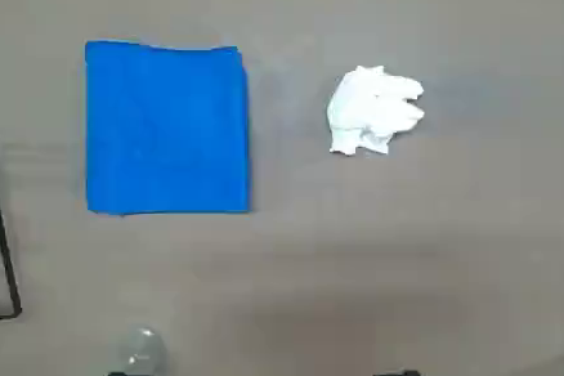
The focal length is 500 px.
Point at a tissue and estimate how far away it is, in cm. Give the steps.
Position in the image: (368, 107)
Opposite edges: (327, 110), (421, 110)
Size in pixels = 421 - 327 = 94 px
True size: about 10.5 cm
Distance from the camera = focal length * true size / size in pixels = 500 * 10.5 / 94 = 55.9 cm
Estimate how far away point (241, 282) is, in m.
0.611
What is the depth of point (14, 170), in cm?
59.3
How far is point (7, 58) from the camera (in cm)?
57.3
